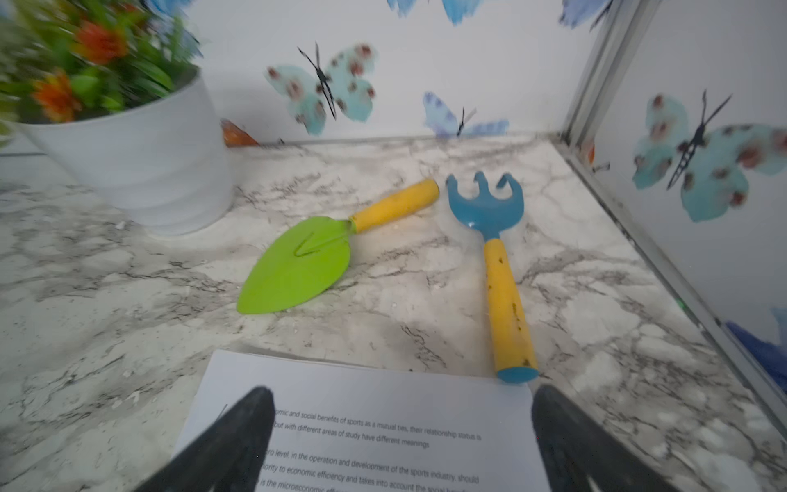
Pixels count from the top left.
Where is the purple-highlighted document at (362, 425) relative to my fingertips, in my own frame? Left 0.021 meters; down 0.078 meters; forward 0.041 meters.
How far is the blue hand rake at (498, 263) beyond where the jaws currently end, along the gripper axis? 0.120 meters.
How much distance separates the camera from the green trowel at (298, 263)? 0.219 meters.
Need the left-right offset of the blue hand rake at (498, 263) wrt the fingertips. Right 0.077 meters.
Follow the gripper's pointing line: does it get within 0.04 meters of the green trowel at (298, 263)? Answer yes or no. No.
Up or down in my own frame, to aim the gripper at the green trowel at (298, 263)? Down.
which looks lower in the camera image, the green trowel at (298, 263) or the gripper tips The gripper tips.
